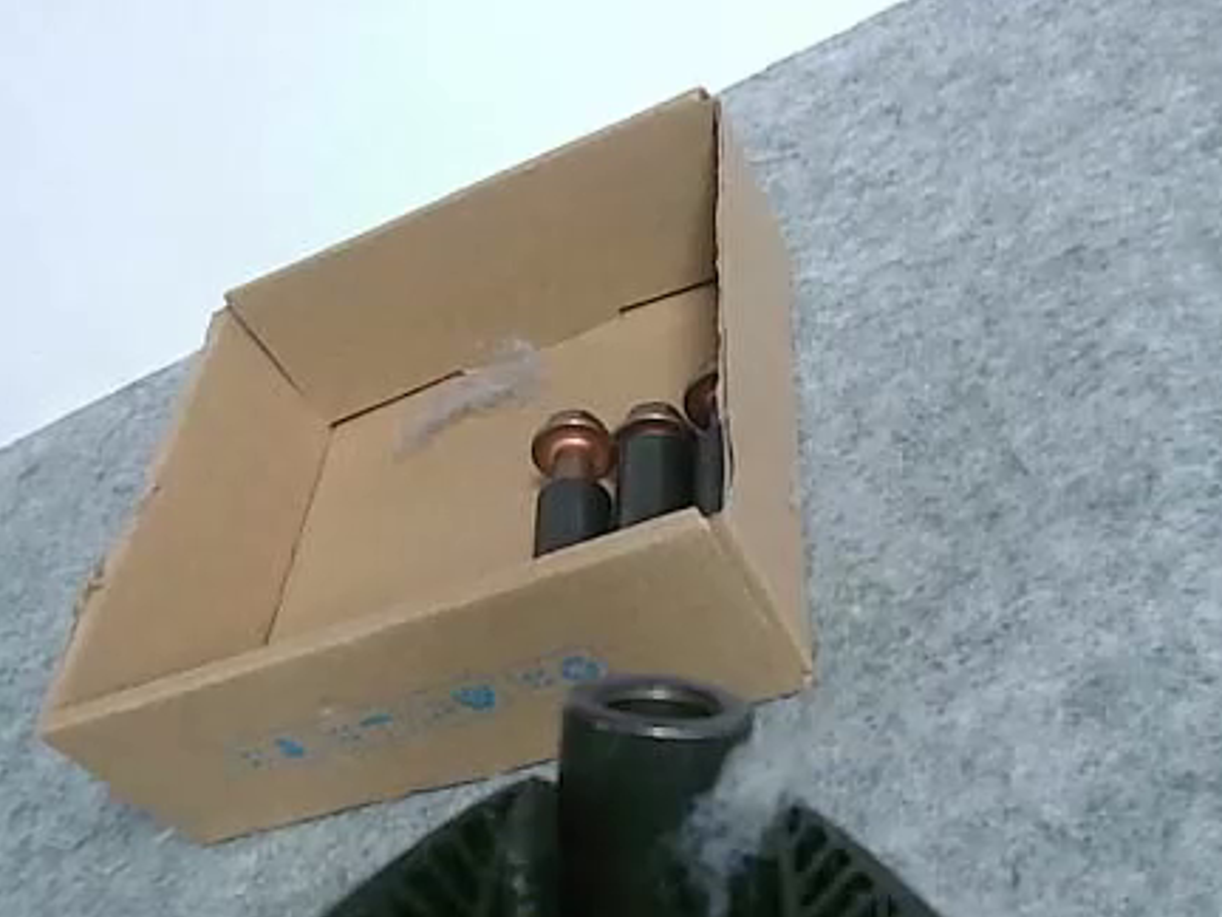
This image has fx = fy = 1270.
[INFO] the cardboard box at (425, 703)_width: 0.158m
